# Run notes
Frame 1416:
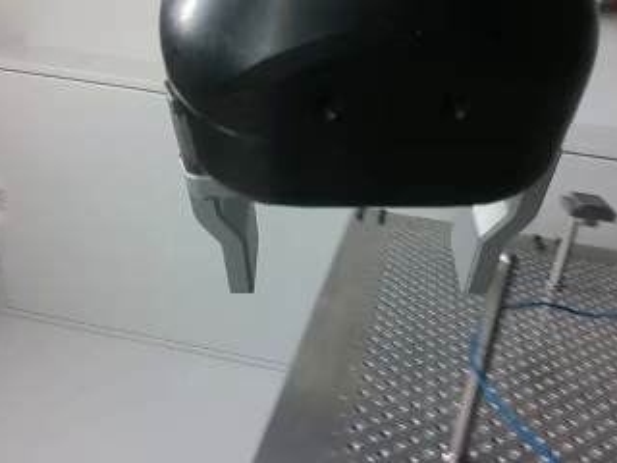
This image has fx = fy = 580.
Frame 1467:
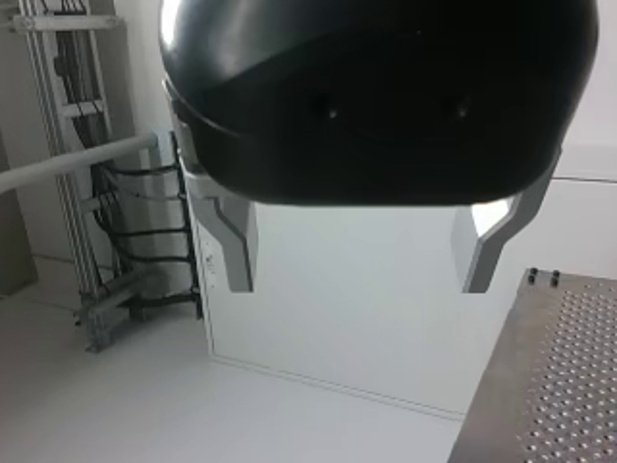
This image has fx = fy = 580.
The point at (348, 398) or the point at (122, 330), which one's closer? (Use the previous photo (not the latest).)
The point at (348, 398)
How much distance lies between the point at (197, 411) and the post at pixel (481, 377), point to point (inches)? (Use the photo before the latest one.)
About 45.2 inches
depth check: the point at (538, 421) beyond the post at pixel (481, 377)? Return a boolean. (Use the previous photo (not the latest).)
True
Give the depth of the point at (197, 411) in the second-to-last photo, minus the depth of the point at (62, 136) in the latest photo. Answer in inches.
-17.3 inches
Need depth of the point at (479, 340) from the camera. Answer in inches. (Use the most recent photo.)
About 57.5 inches
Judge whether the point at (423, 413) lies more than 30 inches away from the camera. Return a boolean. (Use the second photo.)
True
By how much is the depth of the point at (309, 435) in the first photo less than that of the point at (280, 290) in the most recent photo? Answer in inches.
50.3 inches
